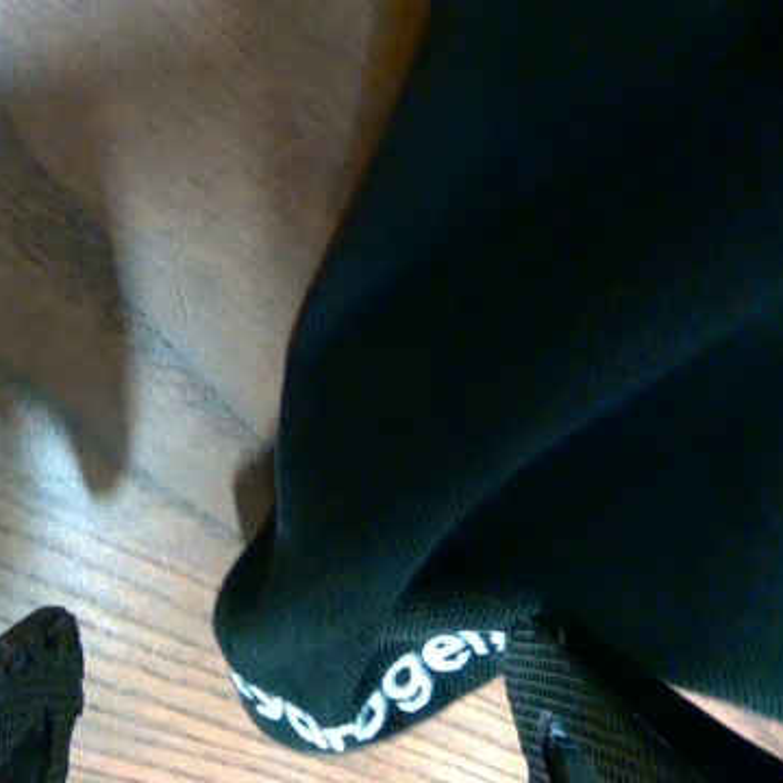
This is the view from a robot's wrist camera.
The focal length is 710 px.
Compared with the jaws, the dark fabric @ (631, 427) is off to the right.
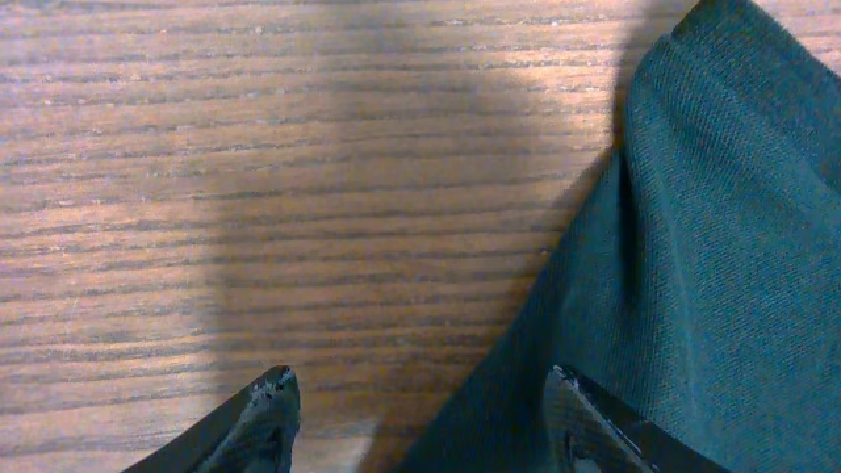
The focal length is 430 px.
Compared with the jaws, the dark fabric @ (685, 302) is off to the right.
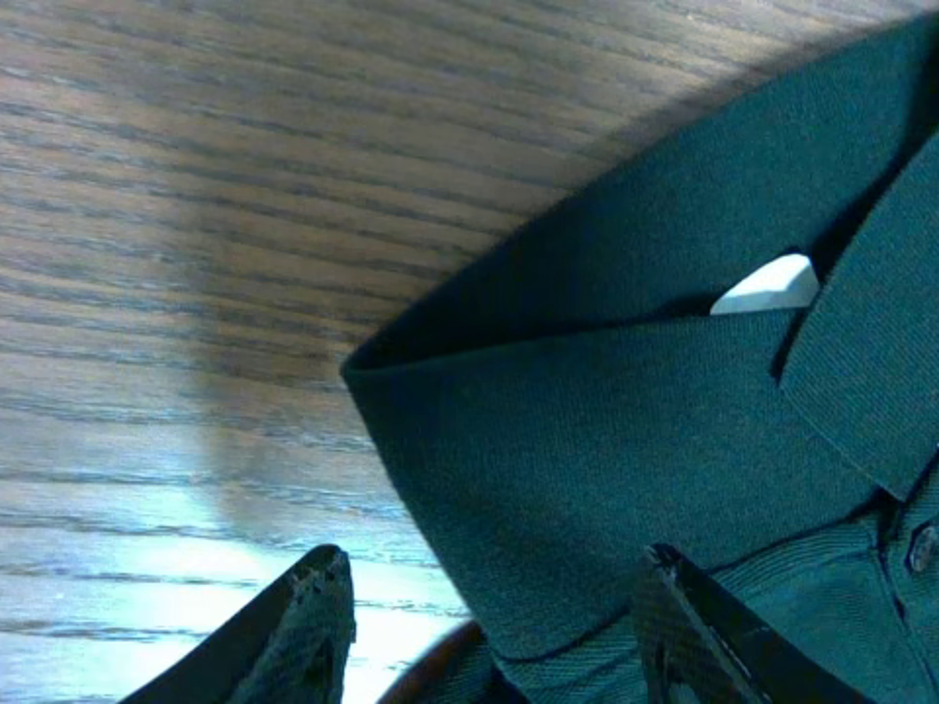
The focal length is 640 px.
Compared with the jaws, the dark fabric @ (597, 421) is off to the right.
